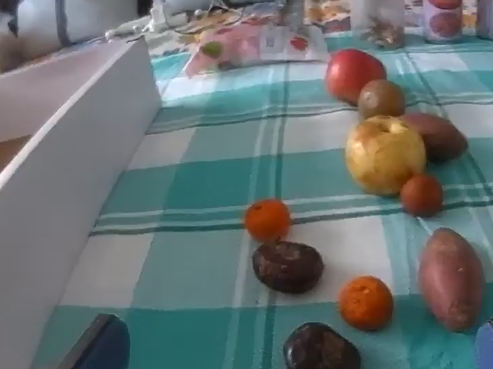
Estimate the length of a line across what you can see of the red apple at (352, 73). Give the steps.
Physical size ≈ 6.2 cm
Edge pixels: (330, 93), (372, 55)
Size in pixels = sqrt((372 - 330)^2 + (93 - 55)^2) = 57 px
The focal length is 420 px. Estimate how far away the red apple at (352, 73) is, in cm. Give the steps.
Distance from the camera = focal length * physical size / size in pixels = 420 * 6.2 / 57 = 45.7 cm
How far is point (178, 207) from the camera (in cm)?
35.4
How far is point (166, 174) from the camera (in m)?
0.398
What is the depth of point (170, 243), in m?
0.319
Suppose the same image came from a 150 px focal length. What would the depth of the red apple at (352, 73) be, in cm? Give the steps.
Distance from the camera = focal length * physical size / size in pixels = 150 * 6.2 / 57 = 16.3 cm
